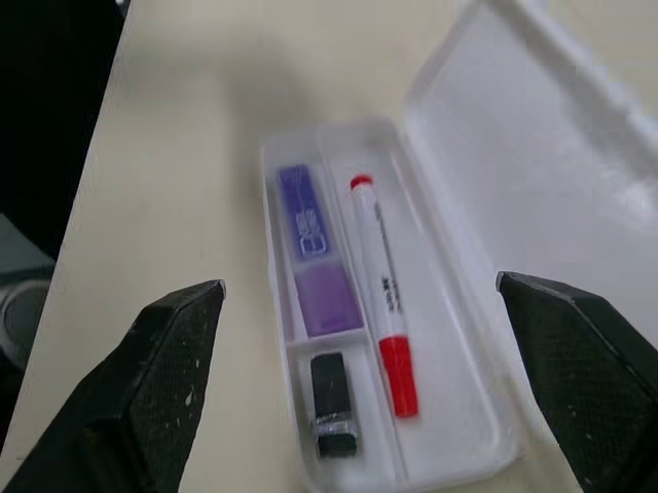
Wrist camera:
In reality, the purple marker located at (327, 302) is 23 mm wide.
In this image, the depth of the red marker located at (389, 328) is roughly 189 mm.
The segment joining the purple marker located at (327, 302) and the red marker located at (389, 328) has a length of 31 mm.
